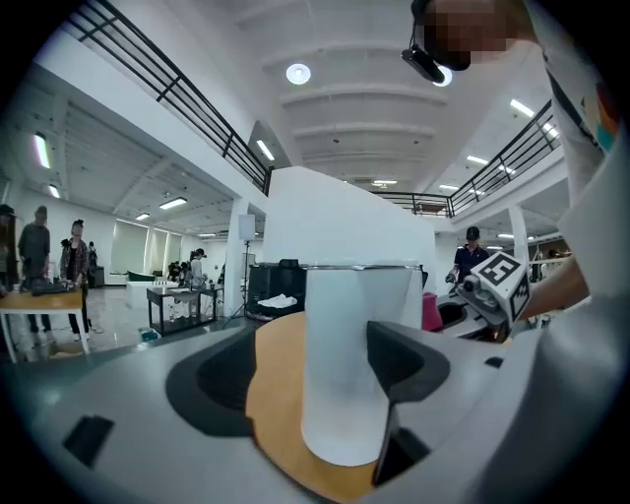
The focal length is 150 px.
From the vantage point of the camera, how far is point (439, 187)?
6145 millimetres

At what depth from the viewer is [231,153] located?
2.55 meters

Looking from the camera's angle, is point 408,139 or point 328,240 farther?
point 408,139

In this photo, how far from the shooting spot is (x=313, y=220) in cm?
339.4

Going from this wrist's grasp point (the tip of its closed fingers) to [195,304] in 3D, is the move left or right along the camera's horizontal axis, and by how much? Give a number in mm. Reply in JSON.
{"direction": "left", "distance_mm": 2093}

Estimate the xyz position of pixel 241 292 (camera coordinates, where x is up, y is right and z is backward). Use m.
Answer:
(-0.792, -1.455, -2.773)

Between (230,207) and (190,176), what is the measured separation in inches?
59.64

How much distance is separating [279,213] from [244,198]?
958 millimetres

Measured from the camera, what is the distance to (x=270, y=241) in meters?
3.55

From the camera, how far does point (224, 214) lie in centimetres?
419.0

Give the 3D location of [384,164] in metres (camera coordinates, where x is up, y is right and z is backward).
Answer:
(4.453, 3.523, -6.398)

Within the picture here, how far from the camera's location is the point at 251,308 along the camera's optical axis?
2.54 meters

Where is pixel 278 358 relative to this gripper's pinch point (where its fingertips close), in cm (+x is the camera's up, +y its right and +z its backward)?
(-22.9, -10.4, -23.4)

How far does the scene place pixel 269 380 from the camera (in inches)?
9.98

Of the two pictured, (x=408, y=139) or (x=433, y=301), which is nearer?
(x=433, y=301)

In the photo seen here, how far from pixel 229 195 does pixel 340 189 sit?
8.051 ft

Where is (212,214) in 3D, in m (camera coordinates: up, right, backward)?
(1.258, -3.235, -4.111)

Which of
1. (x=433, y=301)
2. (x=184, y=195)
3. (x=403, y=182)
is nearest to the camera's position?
(x=433, y=301)

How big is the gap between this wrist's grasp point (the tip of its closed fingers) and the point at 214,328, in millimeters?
2618

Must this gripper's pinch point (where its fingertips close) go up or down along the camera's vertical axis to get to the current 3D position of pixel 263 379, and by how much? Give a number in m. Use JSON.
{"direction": "down", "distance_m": 0.217}

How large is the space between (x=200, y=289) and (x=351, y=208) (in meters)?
3.37

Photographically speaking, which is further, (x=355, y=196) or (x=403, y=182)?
(x=403, y=182)

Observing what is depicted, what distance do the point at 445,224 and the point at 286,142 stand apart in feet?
21.03

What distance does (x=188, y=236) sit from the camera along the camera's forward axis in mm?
5585

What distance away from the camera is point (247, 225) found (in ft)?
7.20

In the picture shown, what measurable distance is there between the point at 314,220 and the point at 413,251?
2353mm

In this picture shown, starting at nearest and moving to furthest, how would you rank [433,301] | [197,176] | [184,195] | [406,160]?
[433,301] < [197,176] < [184,195] < [406,160]
